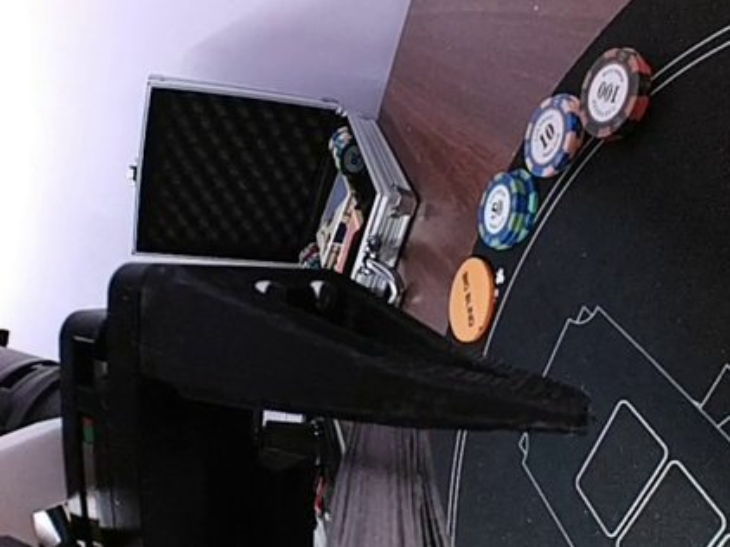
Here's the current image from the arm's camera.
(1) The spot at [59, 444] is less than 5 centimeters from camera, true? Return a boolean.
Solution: false
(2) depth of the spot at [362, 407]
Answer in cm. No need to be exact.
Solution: 9 centimeters
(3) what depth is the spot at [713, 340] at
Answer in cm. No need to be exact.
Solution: 17 centimeters
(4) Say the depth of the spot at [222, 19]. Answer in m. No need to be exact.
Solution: 0.58 meters
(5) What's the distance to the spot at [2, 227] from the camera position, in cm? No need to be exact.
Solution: 62 centimeters
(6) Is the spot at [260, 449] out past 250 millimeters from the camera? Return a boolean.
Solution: false
